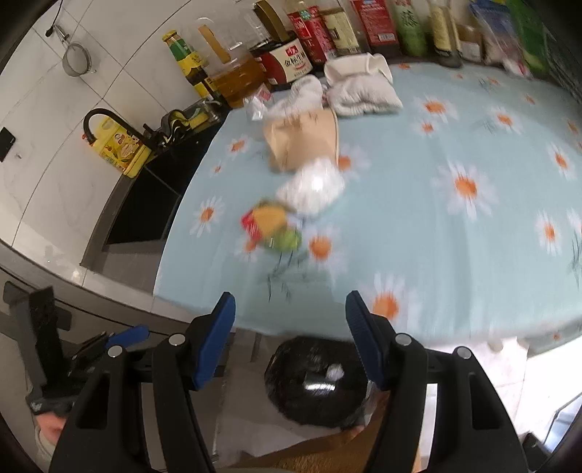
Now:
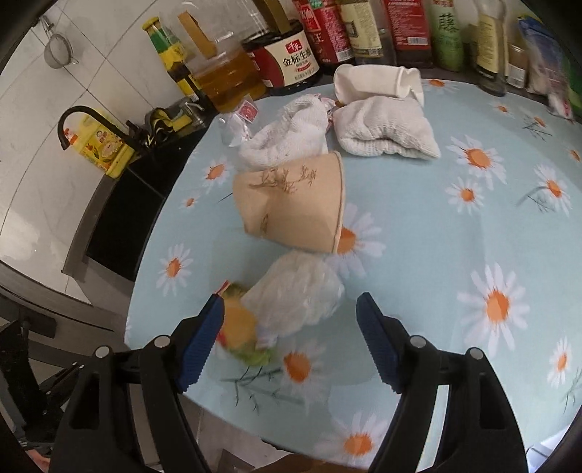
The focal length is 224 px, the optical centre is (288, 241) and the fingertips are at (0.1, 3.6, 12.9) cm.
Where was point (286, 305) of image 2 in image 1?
[307, 192]
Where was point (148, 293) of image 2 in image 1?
[181, 240]
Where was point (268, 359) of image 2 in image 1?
[297, 241]
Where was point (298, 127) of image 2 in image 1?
[303, 93]
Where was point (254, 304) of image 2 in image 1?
[281, 199]
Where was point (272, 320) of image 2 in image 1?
[298, 201]
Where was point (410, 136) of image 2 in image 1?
[379, 96]
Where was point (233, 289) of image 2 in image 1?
[263, 205]
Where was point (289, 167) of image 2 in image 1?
[301, 114]
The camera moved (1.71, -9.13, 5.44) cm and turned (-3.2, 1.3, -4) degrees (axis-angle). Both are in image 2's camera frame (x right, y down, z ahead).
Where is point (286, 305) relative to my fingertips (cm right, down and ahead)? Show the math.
Match in image 1: (307, 192)
Lens distortion: small
Without the rotation = (307, 192) rotated by (3.2, -1.3, 4) degrees = (306, 180)
Shift in y = 180 − 305 = -125 px
Pixels from centre = 180 − 241 = -61 px
Depth = (focal length × move down − pixels from centre × move ahead) / shift = (224 × (-9.13) − (-61) × 5.44) / (-125) = (-2045.12 − (-331.84)) / (-125) = -1713.28 / (-125) = 13.7 cm
Right of the camera ≈ -0.1 cm
Down from the camera ≈ 4.1 cm
From the fingertips = (right, down, depth) − fingertips = (-0.1, 4.1, 13.7) − (0.1, 3.6, 12.9) = (-0.2, 0.5, 0.8) cm
Between the fingers? maybe
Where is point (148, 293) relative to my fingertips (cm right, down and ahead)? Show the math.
Match in image 1: (181, 240)
Lens distortion: too large to triangulate
Depth ≈ 23.4 cm
Right of the camera ≈ -17.4 cm
Down from the camera ≈ 6.4 cm
From the fingertips = (right, down, depth) − fingertips = (-17.4, 6.4, 23.4) − (0.1, 3.6, 12.9) = (-17.5, 2.8, 10.5) cm
Between the fingers? no
